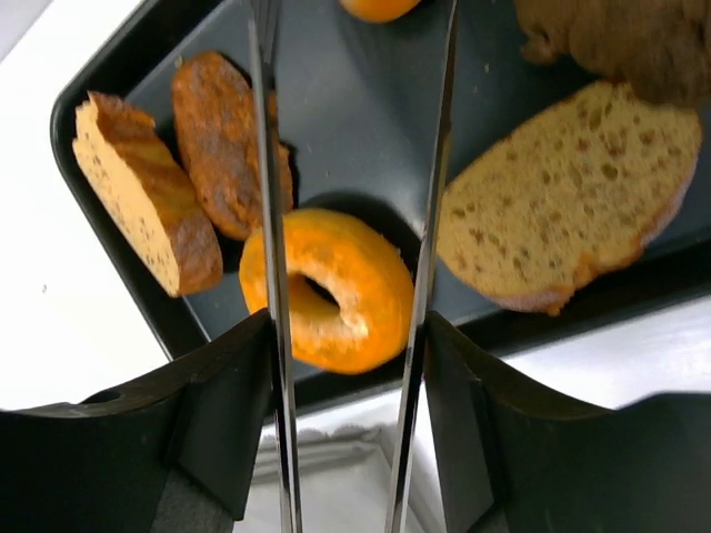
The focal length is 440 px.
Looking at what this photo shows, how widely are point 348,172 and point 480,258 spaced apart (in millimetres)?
86

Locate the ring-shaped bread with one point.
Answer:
(324, 291)

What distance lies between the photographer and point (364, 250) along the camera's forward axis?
0.207 m

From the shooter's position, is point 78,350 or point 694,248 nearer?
point 694,248

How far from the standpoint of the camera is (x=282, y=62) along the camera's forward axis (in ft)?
0.756

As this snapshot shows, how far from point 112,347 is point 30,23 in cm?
23.5

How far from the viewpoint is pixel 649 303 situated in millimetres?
179

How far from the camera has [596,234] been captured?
0.575ft

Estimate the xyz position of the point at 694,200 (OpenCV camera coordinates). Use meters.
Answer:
(0.139, -0.026, 0.181)

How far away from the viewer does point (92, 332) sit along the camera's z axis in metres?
0.354

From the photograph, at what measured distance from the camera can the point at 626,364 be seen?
0.690 ft

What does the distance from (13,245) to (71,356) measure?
104mm

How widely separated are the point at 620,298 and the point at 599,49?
0.102 m

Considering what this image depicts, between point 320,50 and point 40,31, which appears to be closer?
point 320,50

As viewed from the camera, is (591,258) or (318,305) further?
(318,305)

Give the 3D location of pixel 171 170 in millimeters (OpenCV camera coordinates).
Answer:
(-100, -48, 224)

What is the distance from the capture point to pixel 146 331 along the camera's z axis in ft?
1.082

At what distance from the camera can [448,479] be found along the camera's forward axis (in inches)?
4.10

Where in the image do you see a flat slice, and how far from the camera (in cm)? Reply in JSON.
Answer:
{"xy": [567, 200], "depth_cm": 17.7}
